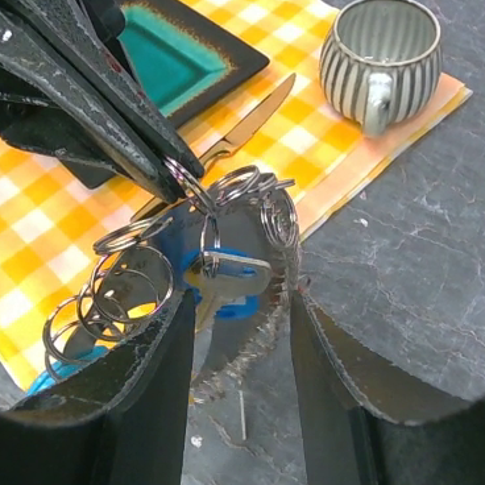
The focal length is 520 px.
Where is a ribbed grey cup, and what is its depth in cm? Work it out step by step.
Pixel: (376, 38)
Edges: (320, 66), (440, 66)
Size in the image = 440 - 320 = 120 px
True size ≈ 9.4 cm
Depth = focal length × true size / size in the image = 520 × 9.4 / 120 = 40.7 cm
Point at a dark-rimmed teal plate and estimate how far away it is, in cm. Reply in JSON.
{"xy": [189, 62], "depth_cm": 49.3}
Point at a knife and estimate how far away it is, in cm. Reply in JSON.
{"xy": [253, 121], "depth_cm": 45.9}
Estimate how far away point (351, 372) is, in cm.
8.9
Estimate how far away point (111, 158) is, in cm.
14.5
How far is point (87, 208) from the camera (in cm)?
41.8
